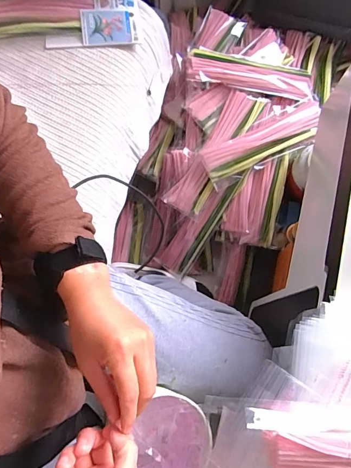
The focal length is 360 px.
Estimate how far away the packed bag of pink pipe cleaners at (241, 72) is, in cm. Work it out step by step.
Endpoints: (187, 63), (311, 87)
True size ≈ 29.3 cm
Apparent size = √((311 - 187)² + (87 - 63)²) = 126 px
Depth = focal length × true size / apparent size = 360 × 29.3 / 126 = 83.7 cm
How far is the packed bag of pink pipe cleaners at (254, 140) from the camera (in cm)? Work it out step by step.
Endpoints: (204, 169), (320, 112)
True size ≈ 28.7 cm
Apparent size = √((320 - 204)² + (169 - 112)²) = 129 px
Depth = focal length × true size / apparent size = 360 × 28.7 / 129 = 80.1 cm
